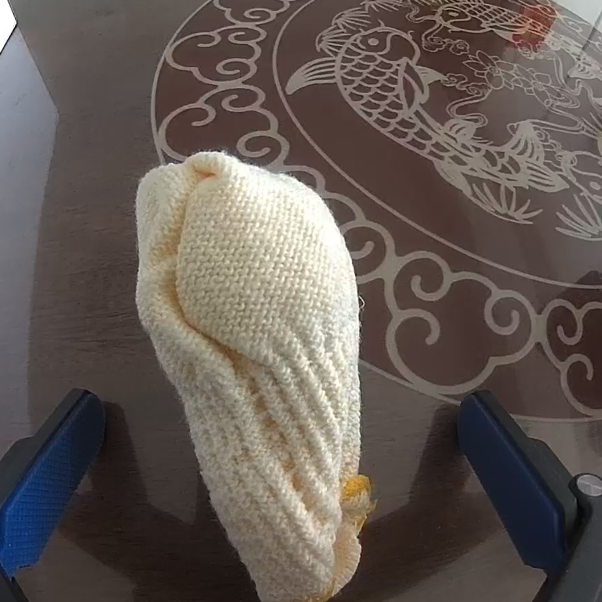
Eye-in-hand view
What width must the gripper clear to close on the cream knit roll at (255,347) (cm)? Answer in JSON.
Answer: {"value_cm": 3.7}
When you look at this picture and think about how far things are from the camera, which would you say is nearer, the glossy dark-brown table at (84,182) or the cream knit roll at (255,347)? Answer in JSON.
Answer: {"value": "cream knit roll"}
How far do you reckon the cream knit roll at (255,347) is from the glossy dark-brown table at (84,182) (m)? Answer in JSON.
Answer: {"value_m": 0.115}
